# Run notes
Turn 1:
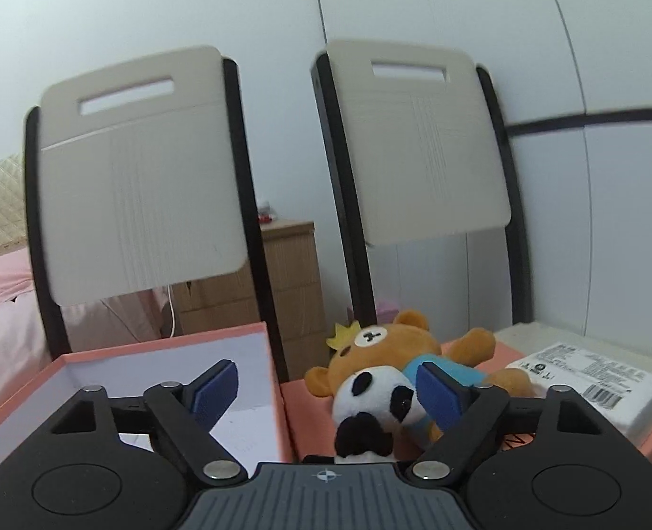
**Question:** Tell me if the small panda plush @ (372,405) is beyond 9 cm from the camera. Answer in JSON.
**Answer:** {"result": true}

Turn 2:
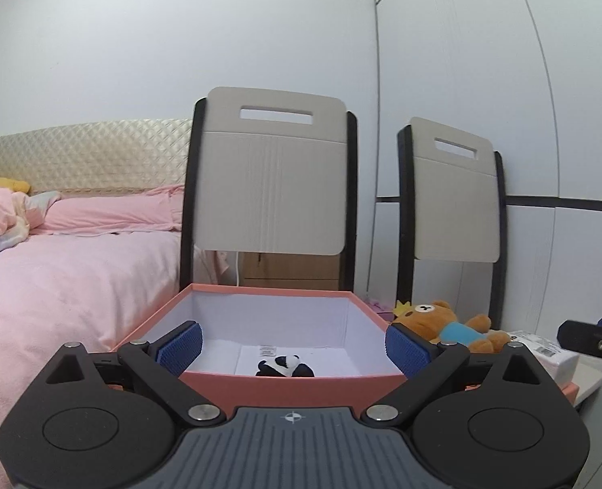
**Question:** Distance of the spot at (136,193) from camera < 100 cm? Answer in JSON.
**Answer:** {"result": false}

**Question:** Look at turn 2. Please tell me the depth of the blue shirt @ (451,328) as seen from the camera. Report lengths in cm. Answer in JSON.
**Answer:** {"result_cm": 41.1}

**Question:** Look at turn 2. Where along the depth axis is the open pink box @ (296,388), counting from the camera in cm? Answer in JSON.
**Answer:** {"result_cm": 22.3}

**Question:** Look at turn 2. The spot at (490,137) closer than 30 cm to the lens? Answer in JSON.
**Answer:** {"result": false}

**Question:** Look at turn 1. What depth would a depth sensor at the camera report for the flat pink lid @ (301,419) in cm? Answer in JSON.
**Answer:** {"result_cm": 34.4}

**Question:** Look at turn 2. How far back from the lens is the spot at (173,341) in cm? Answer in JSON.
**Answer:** {"result_cm": 11.1}

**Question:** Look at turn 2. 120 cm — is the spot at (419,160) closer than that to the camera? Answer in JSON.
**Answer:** {"result": true}

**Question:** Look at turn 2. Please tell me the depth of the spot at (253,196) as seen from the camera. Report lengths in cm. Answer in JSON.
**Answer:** {"result_cm": 56.6}

